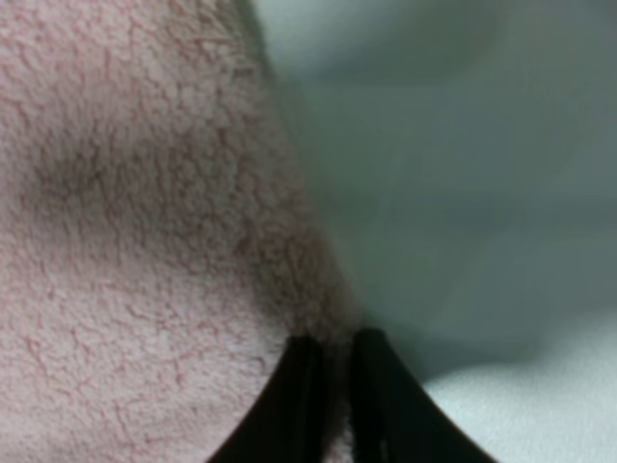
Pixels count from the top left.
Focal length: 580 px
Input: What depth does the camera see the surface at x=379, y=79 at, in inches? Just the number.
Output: 4.0
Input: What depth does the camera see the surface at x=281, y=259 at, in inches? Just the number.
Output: 4.4
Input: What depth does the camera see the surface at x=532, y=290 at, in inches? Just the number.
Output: 4.3
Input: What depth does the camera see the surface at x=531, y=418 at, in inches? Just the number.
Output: 4.7
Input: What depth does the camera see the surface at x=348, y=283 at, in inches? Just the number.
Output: 4.5
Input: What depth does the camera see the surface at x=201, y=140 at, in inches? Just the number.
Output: 4.1
